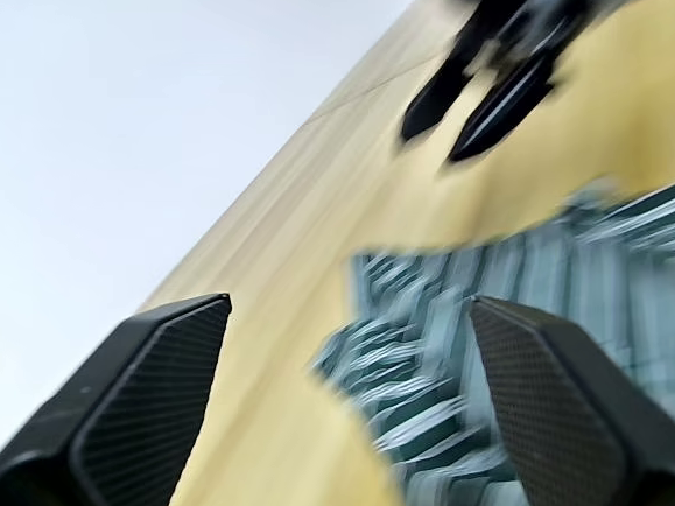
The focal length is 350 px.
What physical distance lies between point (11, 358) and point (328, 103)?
93.9 cm

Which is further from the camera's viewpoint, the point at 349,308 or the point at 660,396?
the point at 349,308

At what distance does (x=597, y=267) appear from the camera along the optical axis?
229 millimetres

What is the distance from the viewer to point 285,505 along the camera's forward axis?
26.6 centimetres

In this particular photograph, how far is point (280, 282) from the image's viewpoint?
51.3cm

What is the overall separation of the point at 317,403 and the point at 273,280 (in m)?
0.248

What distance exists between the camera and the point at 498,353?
8.2 centimetres

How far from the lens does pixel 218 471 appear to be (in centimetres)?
32.8

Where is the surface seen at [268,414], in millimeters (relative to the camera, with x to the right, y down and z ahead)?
(-68, 160, 343)

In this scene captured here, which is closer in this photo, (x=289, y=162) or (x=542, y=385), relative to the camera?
(x=542, y=385)

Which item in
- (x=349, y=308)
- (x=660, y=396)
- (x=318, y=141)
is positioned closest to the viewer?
(x=660, y=396)

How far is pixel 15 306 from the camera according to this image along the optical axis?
619 millimetres

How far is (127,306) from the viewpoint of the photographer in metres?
0.745

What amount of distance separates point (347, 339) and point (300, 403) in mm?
75

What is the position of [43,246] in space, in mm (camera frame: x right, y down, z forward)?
(-544, -11, 653)

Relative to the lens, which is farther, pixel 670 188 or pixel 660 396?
pixel 670 188

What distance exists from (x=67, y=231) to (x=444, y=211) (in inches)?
27.49

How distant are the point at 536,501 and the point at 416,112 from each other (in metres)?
0.240

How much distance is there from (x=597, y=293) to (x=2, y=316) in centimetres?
84.3

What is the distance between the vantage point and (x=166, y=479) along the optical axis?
0.066m

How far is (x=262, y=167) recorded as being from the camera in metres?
0.972

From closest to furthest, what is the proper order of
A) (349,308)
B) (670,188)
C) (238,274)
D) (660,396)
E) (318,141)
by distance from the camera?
(660,396), (670,188), (349,308), (238,274), (318,141)

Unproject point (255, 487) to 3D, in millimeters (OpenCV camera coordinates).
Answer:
(-70, 201, 293)
